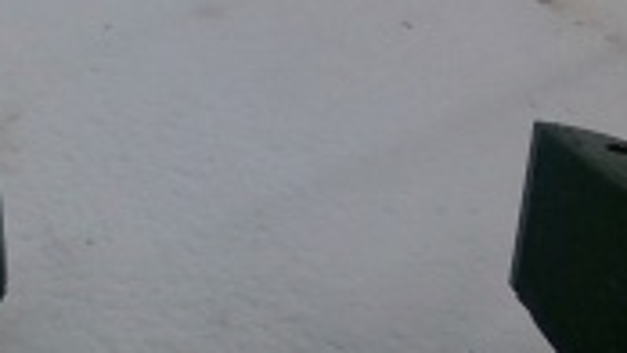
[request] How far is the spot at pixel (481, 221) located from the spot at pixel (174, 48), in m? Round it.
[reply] 0.09
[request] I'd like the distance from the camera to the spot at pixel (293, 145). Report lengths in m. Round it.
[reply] 0.18
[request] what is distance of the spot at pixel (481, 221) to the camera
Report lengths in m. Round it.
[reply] 0.17
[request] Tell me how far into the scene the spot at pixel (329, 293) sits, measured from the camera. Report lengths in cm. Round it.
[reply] 15
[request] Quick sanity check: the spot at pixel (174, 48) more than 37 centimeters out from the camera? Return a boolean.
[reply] False
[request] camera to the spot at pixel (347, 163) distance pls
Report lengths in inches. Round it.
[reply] 7
